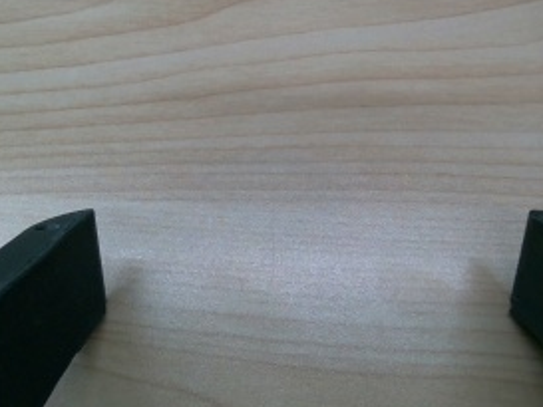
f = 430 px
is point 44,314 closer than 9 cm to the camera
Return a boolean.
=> true
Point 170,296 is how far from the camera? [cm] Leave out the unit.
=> 9.9
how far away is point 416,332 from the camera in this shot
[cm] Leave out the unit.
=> 9.6
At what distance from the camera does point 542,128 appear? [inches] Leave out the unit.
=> 4.7
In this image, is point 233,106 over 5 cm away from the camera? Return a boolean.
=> true
